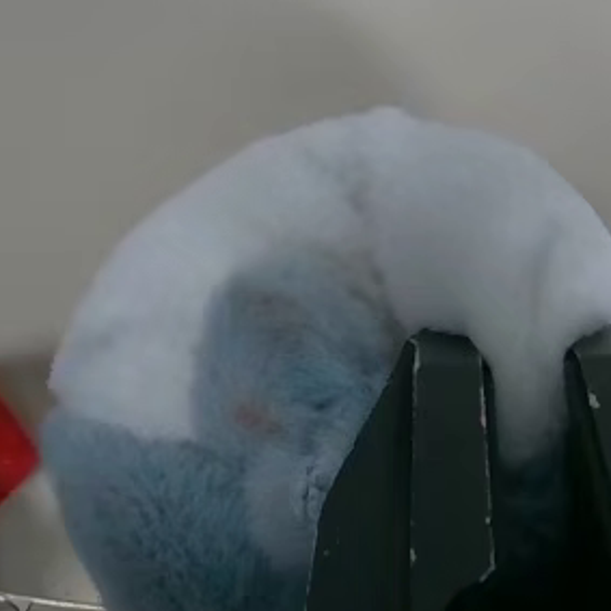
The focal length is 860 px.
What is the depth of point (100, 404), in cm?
9.0
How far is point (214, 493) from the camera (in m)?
0.086
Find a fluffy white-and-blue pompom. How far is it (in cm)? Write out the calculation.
Pixel: (333, 359)
Edge pixels: (76, 550), (595, 211)
Size in pixels = √((595 - 76)² + (550 - 211)²) = 620 px
Real size ≈ 6.4 cm
Distance from the camera = focal length × real size / size in pixels = 860 × 6.4 / 620 = 8.9 cm
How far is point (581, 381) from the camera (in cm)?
7.4
